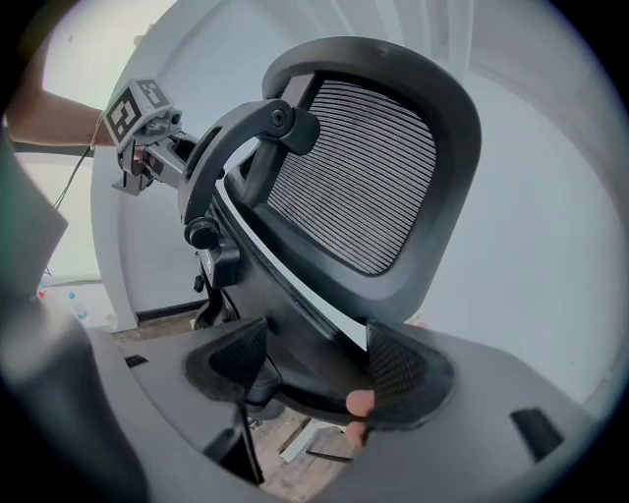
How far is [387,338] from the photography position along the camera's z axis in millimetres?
63

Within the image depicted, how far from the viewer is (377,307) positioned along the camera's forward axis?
0.311 ft

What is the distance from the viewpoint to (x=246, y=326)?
0.227 ft

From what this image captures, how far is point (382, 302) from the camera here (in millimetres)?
95
